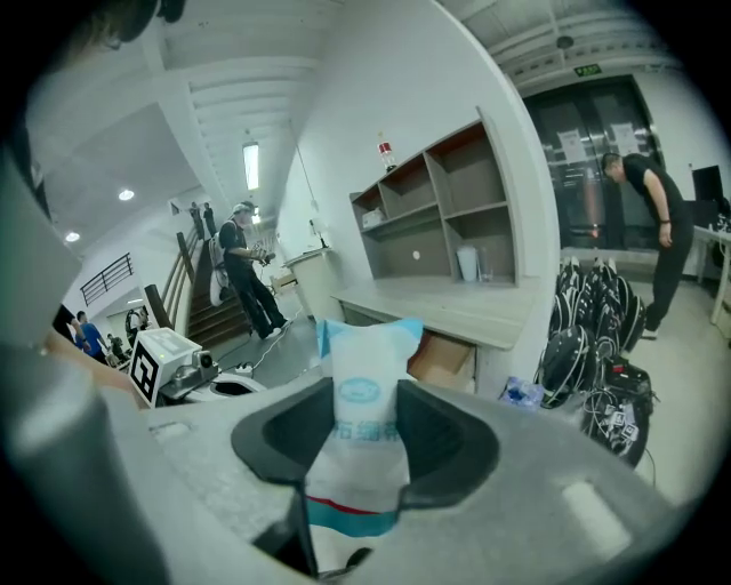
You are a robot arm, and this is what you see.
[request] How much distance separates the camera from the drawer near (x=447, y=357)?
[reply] It's roughly 48.9 centimeters from the lens.
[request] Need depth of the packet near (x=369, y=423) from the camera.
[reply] The camera is 9.7 centimeters from the packet near (x=369, y=423).
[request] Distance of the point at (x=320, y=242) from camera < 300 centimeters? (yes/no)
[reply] yes
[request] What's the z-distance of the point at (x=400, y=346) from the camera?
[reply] Approximately 11.3 centimeters.
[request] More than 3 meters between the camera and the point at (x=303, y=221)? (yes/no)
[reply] no
